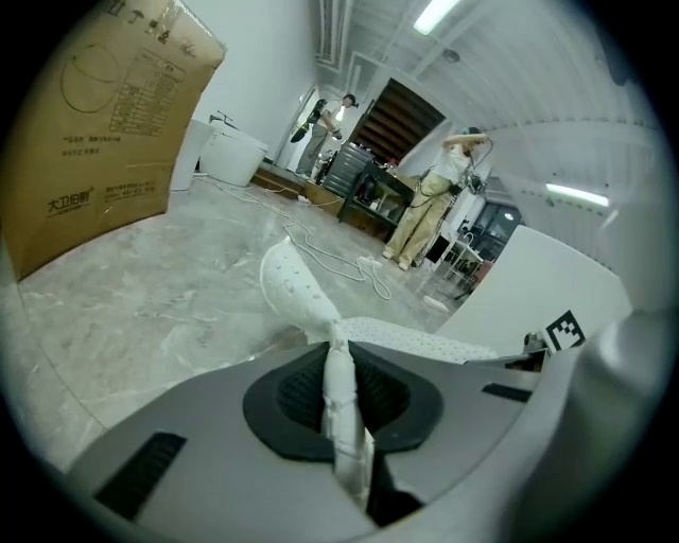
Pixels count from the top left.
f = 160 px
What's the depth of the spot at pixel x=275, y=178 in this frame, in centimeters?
That's 195.1 centimeters.
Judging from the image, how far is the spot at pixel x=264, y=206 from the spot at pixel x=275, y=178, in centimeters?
Around 121.8 centimeters.
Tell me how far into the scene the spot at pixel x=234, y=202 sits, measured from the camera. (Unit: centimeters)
About 86.9 centimeters.
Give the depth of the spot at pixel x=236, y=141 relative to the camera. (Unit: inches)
Depth: 40.0 inches.
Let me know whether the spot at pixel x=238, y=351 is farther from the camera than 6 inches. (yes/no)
yes
